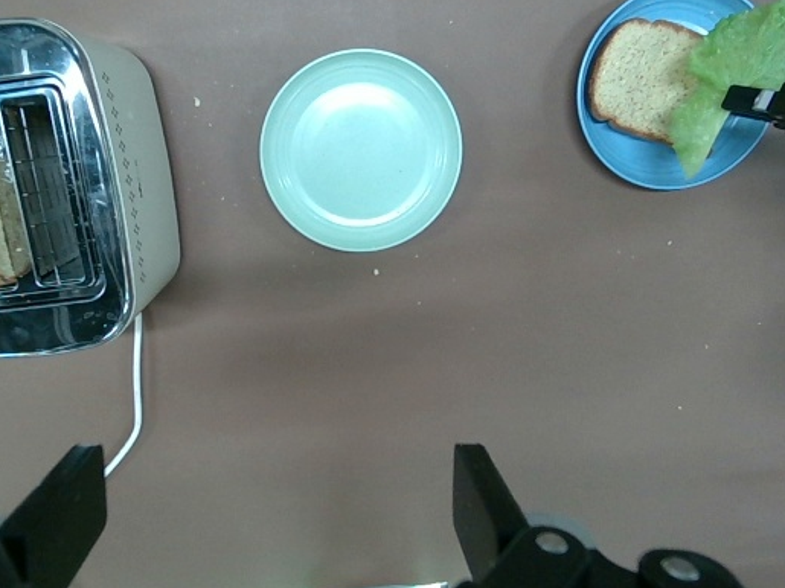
Operator: Depth reading at the toaster at column 34, row 189, in m? Round it. Format: JSON
Robot: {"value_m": 0.46}
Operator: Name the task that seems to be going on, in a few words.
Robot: Making a sandwich
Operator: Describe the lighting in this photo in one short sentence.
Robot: The scene is evenly lit, with soft reflections on the shiny surfaces.
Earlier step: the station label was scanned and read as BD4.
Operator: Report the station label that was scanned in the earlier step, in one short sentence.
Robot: The scanned station label was BD4.
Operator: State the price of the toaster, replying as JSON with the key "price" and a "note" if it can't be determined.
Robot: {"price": null, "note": "The photo doesn't show what the toaster cost."}
Operator: does the tool need to go right to center on the toaster at column 34, row 189
Format: JSON
Robot: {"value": false}
